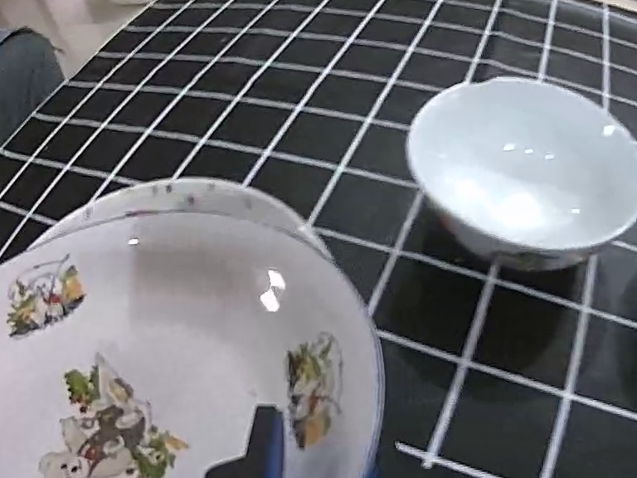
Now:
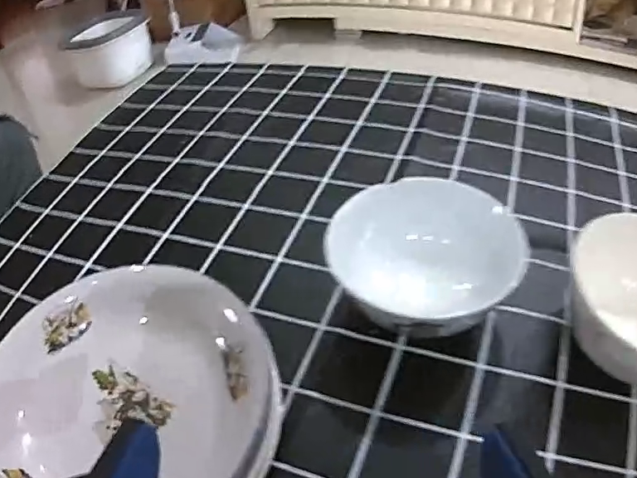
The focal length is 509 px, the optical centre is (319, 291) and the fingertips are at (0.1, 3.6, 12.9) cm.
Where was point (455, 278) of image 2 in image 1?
[561, 201]
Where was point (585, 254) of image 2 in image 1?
out of view
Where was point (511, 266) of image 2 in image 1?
[630, 196]
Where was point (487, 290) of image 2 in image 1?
[598, 219]
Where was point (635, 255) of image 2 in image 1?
out of view
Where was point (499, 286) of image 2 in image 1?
[618, 217]
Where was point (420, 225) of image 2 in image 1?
[518, 137]
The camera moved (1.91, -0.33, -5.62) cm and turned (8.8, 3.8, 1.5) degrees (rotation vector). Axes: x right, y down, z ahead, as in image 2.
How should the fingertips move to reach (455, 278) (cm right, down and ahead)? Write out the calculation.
Match in image 1: (561, 201)
Lens distortion: too large to triangulate
Depth by eye ≈ 29.5 cm
Right of the camera ≈ 8.1 cm
Down from the camera ≈ -0.8 cm
Offset = (right, down, depth) - fingertips = (8.1, -0.8, 29.5) - (0.1, 3.6, 12.9) = (8.0, -4.4, 16.6) cm
If I closed now, would that point be between the fingertips? no
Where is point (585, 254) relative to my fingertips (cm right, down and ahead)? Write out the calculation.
Match in image 1: out of view, so can't triangulate
Depth by eye ≈ 25.6 cm
Right of the camera ≈ 14.9 cm
Down from the camera ≈ -2.1 cm
Offset = (right, down, depth) - fingertips = (14.9, -2.1, 25.6) - (0.1, 3.6, 12.9) = (14.8, -5.7, 12.7) cm
If I closed now, would that point be between the fingertips? no
